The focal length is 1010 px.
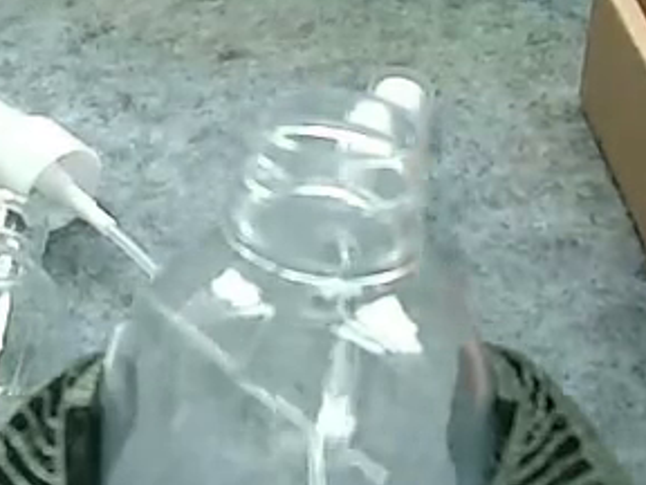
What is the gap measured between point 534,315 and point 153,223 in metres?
0.092

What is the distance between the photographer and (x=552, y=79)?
27.0 cm

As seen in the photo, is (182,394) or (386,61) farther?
(386,61)

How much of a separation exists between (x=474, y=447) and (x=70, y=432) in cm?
4.5

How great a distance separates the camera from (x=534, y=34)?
28.1 cm

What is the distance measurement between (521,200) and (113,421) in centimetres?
15.0

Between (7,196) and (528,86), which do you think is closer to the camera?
(7,196)

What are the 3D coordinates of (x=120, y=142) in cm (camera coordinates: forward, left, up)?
(26.0, 5.3, 2.6)

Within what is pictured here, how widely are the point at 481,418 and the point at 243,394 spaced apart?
0.088 feet

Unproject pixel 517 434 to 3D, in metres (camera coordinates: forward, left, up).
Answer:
(0.110, -0.021, -0.020)

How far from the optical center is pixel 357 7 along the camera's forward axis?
289 millimetres

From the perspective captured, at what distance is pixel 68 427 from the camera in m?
0.113

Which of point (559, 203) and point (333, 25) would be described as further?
point (333, 25)

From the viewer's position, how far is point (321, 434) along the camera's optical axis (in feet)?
0.363

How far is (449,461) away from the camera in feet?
0.372

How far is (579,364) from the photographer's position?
219mm

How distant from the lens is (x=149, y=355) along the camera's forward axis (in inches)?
4.56
